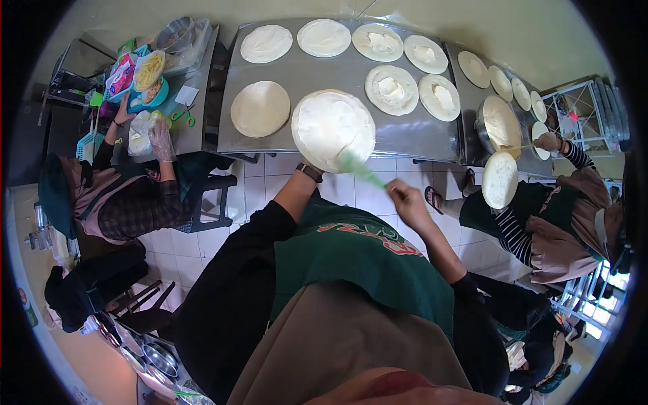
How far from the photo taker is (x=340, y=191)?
136.0 cm

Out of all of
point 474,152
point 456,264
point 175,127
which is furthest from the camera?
point 474,152

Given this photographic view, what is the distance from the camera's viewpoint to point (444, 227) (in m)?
1.424

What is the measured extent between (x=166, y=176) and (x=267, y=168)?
31.92 inches

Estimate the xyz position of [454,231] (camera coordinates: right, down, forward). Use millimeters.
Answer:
(1044, 255, 1395)

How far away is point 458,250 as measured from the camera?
4.643ft

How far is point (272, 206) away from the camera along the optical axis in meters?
0.421

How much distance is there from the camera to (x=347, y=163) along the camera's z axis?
1.417 feet

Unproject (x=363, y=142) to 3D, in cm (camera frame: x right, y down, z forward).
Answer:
(9.3, -13.2, 46.0)

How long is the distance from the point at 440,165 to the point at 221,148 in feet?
4.671

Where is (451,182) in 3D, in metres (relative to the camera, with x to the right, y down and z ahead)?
(0.958, -0.133, 1.335)

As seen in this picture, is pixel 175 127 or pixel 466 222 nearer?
pixel 175 127

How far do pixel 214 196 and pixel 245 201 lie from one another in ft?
0.817

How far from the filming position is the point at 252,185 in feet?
4.466

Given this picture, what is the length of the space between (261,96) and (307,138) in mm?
336

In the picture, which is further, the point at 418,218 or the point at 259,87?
the point at 259,87

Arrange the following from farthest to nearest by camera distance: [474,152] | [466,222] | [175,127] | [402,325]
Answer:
[466,222], [474,152], [175,127], [402,325]

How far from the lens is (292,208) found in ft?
1.374

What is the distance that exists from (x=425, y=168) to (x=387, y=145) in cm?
86.0

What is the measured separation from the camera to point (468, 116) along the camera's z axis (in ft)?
2.158

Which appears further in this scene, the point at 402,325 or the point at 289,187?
the point at 289,187

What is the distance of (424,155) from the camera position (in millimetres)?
672

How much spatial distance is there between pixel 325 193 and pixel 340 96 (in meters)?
0.909
